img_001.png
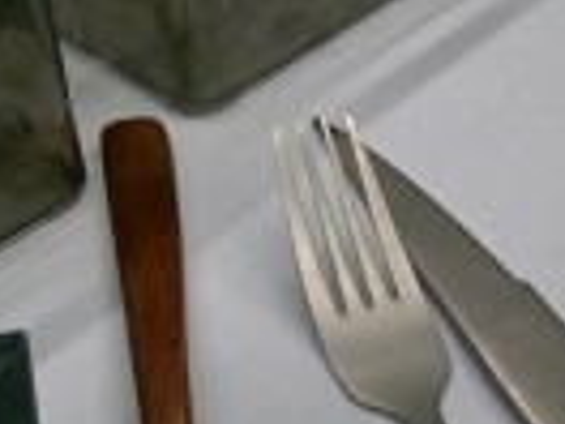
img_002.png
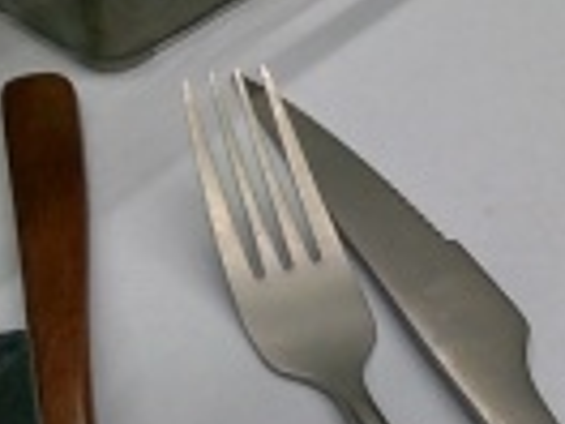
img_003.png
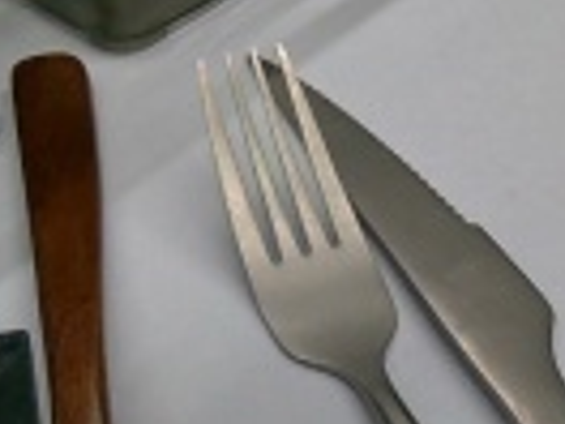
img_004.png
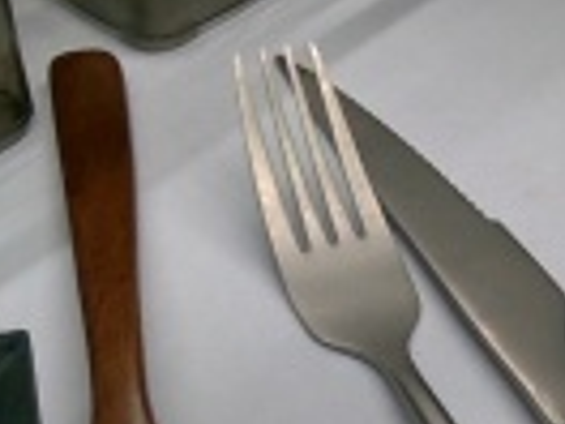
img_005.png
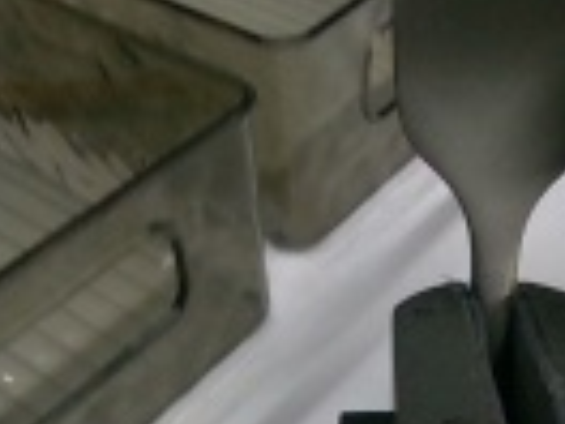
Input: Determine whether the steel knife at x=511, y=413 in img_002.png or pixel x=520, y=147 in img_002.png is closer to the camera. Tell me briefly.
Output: The steel knife at x=511, y=413 in img_002.png is nearer.
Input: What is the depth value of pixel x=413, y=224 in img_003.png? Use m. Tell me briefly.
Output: 0.19 meters, roughly.
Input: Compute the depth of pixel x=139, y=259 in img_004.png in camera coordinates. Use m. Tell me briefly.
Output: Around 0.19 meters.
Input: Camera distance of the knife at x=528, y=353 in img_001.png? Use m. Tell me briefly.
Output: 0.18 meters, roughly.
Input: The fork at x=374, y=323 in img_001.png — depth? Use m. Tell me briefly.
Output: Roughly 0.19 meters.
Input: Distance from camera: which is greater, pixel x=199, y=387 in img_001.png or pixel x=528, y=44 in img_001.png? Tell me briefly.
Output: Pixel x=528, y=44 in img_001.png is farther.
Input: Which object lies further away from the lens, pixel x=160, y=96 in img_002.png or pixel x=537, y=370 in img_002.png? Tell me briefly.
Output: The more distant is pixel x=160, y=96 in img_002.png.
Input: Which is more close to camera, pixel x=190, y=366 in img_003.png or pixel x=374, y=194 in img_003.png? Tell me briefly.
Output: Going with pixel x=190, y=366 in img_003.png.
